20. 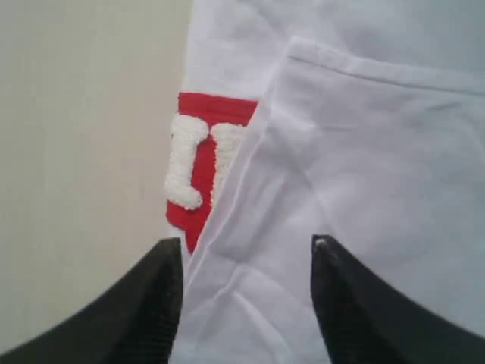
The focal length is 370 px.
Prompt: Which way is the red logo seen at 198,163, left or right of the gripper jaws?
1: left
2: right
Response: 1

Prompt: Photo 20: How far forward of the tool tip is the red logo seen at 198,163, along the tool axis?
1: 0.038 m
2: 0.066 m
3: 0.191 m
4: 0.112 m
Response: 2

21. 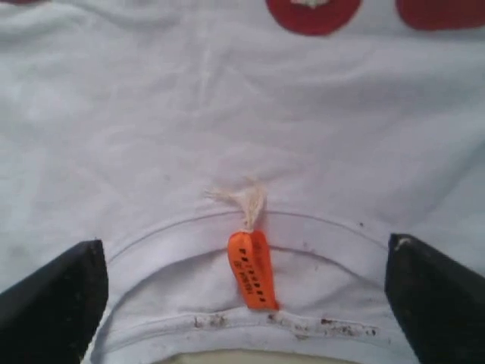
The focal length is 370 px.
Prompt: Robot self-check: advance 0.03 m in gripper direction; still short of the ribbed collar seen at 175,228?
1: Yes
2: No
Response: 1

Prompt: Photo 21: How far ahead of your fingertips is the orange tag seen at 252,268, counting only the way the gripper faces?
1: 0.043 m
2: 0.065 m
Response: 1

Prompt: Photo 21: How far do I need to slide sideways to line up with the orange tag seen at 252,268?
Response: 0.003 m right

